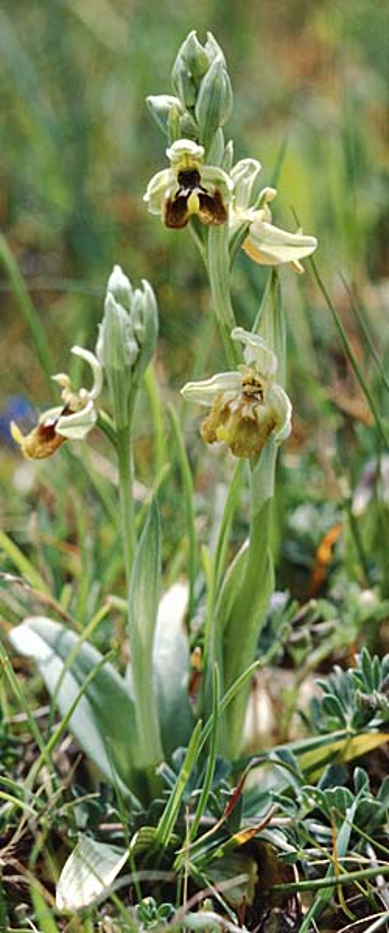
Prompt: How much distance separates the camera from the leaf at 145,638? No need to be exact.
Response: approx. 14 in

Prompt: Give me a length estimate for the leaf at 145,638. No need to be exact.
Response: approx. 2 in

